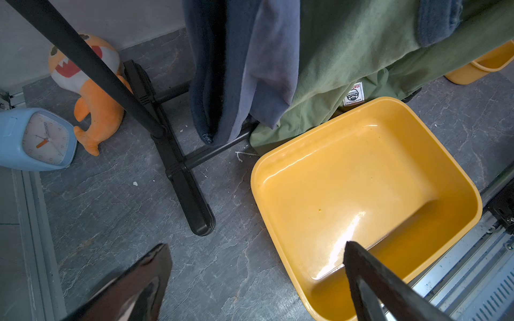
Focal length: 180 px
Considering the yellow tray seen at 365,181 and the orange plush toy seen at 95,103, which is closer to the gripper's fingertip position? yellow tray
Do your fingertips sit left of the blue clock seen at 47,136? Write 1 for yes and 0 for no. 0
